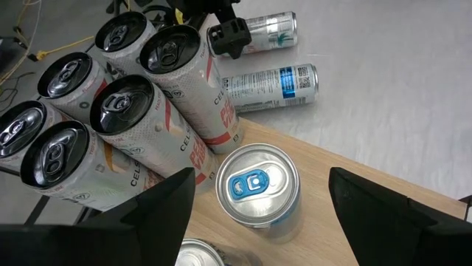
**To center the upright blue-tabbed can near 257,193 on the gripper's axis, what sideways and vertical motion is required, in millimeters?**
right: 1; down: 26

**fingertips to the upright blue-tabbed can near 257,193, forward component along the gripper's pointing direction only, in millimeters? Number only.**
26

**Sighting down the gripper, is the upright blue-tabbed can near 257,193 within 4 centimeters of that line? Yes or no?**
Yes

